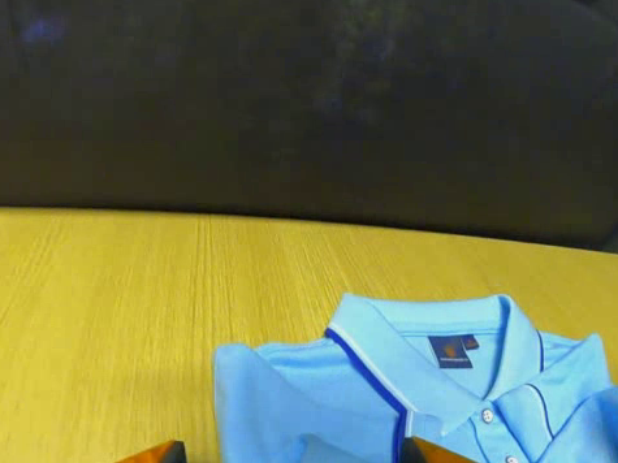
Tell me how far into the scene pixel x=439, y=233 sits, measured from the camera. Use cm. Approximately 38.9 centimeters.
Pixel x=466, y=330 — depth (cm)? Somewhere near 25.5 centimeters.
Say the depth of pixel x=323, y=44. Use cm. 26.0 centimeters or so.
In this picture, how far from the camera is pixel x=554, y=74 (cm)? That's 30.1 centimeters.
